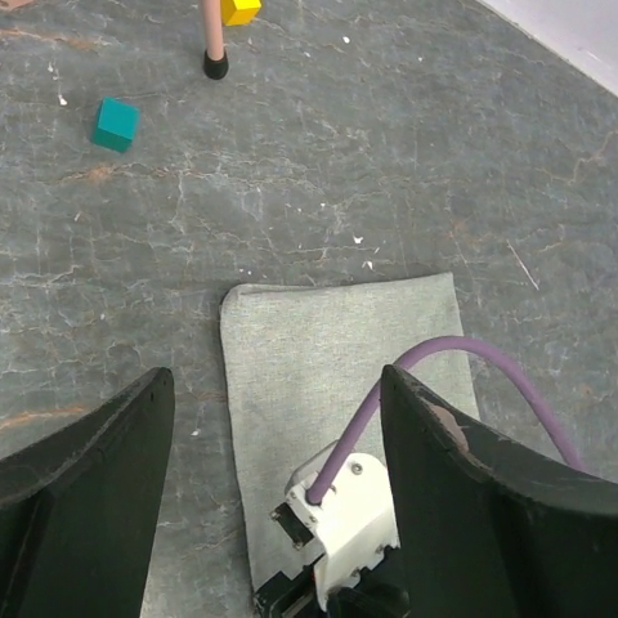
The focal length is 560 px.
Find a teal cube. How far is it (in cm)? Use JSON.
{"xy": [115, 119], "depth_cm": 39.0}
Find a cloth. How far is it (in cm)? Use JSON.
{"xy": [312, 340], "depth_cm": 46.8}
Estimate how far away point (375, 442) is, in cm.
47.8
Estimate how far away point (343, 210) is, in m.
0.506
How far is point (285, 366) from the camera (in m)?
0.451
